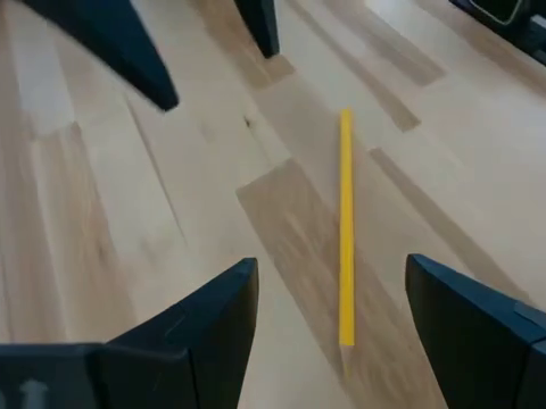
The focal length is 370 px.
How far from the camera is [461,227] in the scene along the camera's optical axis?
0.206 metres

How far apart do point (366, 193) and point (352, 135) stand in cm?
4.8

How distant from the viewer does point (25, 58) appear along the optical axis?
39.7cm

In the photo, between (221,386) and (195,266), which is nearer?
(221,386)

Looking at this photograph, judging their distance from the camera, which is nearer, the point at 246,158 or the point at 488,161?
the point at 488,161

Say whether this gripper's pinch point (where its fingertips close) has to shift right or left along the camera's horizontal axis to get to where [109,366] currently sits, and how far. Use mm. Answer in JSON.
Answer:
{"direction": "left", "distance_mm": 34}

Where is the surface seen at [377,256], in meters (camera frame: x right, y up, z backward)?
(0.060, -0.030, -0.209)

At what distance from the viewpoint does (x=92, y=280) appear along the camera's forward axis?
24.4 centimetres

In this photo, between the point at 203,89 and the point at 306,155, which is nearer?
the point at 306,155

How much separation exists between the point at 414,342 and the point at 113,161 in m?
0.248

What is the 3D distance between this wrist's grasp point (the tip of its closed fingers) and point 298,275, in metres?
0.108

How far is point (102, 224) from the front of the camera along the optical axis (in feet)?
0.869

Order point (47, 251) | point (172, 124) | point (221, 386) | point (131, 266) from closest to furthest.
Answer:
1. point (221, 386)
2. point (131, 266)
3. point (47, 251)
4. point (172, 124)

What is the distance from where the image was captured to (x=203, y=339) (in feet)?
0.207

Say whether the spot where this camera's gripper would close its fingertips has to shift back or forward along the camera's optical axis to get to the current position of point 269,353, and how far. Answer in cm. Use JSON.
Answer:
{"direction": "forward", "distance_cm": 8.8}

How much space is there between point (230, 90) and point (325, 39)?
0.093m

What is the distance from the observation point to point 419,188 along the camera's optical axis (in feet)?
0.735

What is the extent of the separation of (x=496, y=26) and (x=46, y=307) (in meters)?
0.375

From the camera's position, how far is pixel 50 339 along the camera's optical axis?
230 millimetres

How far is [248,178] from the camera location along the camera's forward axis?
25.7 cm

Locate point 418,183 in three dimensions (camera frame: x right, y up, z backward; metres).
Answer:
(0.091, 0.013, -0.226)

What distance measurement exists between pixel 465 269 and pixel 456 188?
0.053 metres

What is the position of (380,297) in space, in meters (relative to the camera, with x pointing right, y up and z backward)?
(0.059, -0.051, -0.197)

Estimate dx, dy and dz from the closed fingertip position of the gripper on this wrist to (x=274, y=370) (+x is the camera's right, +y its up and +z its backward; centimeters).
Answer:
(-1.6, -6.7, -8.3)

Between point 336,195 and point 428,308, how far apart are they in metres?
0.150

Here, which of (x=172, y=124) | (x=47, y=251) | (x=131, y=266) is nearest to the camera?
(x=131, y=266)

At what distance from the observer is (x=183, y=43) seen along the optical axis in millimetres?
353
